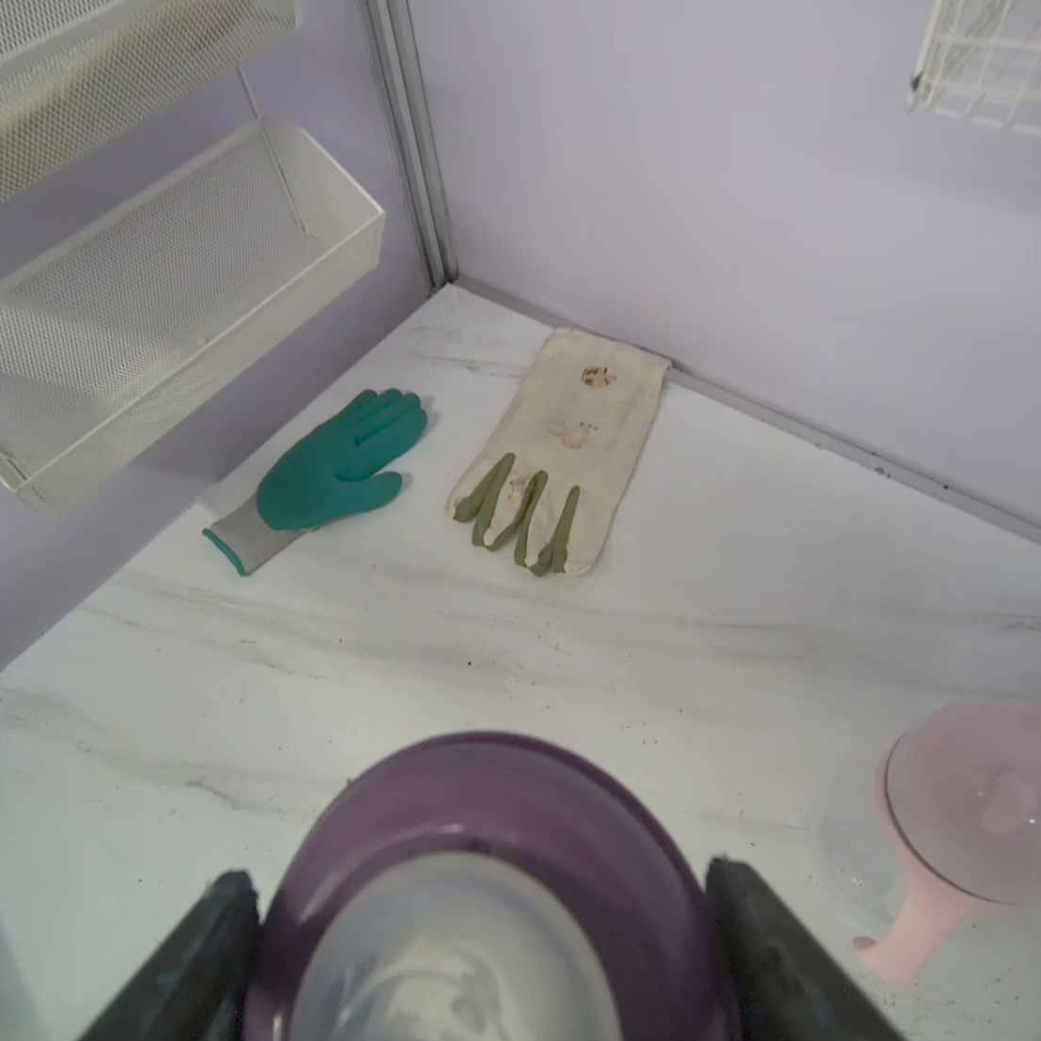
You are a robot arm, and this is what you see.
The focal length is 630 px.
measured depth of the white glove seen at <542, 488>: 21.6 inches
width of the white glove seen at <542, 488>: 5.2 inches
